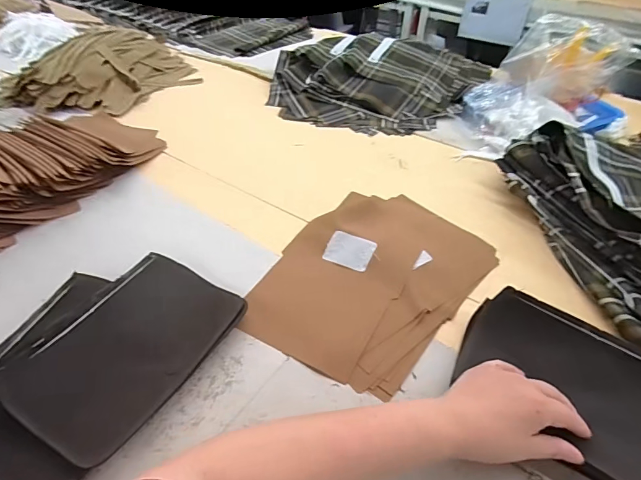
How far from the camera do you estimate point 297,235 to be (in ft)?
1.966

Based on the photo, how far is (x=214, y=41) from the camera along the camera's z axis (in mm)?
1186

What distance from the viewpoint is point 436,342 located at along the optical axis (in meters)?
0.472

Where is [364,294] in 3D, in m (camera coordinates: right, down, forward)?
(0.057, 0.070, 0.507)

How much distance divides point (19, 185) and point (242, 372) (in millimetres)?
459

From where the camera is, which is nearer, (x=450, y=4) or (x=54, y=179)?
(x=54, y=179)

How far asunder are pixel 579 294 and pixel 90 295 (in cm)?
61.4

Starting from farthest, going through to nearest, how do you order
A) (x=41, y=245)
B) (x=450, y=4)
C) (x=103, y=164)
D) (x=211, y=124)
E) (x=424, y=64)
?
(x=450, y=4) → (x=424, y=64) → (x=211, y=124) → (x=103, y=164) → (x=41, y=245)

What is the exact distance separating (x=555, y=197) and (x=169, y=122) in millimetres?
751

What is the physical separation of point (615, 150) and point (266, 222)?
619 mm

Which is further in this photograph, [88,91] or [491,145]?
[88,91]

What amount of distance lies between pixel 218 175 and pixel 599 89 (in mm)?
805

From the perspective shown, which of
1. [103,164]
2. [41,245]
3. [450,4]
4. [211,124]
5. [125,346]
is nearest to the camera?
[125,346]

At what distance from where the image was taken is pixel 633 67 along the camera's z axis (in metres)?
1.644

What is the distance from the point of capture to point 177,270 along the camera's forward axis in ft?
1.654

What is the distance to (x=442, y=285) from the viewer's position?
1.727 ft

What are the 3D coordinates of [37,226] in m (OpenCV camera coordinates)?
(-0.436, -0.021, 0.607)

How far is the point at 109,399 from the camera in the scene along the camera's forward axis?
1.264ft

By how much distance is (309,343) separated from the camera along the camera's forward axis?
0.466m

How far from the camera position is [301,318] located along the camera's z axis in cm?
49.1

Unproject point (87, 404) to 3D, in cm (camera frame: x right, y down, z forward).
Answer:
(-22.3, 15.8, 37.8)

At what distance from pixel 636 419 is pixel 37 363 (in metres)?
0.606

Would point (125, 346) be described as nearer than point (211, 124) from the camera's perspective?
Yes
